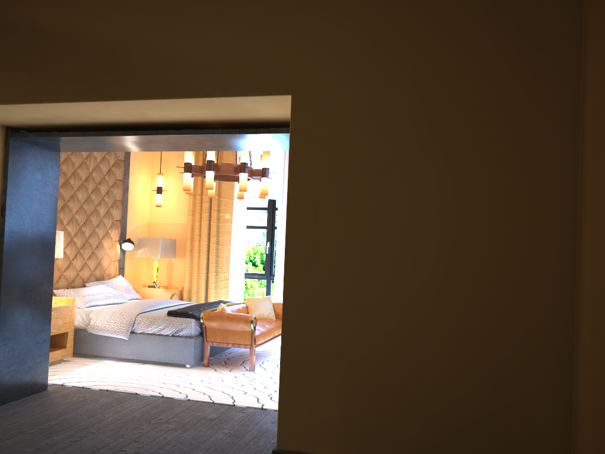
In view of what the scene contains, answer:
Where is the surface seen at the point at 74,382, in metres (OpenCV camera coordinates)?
(-2.12, 1.34, 4.88)

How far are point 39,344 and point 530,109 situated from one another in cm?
419

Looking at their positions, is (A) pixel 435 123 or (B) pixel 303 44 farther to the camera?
(B) pixel 303 44

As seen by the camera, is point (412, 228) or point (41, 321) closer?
point (412, 228)

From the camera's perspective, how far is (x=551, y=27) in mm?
2673

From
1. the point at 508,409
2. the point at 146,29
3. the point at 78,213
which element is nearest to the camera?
the point at 508,409

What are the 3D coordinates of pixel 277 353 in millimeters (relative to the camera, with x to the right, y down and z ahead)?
(-320, 1468, 6681)

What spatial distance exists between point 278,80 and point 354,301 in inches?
52.5

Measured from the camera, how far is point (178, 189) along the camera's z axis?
8.43 meters

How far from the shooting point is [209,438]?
3.61 metres

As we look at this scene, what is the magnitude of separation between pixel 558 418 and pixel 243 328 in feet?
11.7

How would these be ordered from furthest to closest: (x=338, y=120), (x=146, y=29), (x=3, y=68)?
(x=3, y=68) > (x=146, y=29) > (x=338, y=120)

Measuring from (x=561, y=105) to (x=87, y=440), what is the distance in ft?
11.5

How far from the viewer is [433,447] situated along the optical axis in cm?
274

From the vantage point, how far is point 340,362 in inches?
113

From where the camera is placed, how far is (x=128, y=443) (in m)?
3.45

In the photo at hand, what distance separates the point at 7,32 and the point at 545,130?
3.40 meters

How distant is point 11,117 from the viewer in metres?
3.82

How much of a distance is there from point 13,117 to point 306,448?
122 inches

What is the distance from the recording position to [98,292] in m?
6.63

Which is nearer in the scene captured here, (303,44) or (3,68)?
(303,44)

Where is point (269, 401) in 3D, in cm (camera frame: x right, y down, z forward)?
(-28, 141, 451)

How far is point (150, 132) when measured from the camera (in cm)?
382
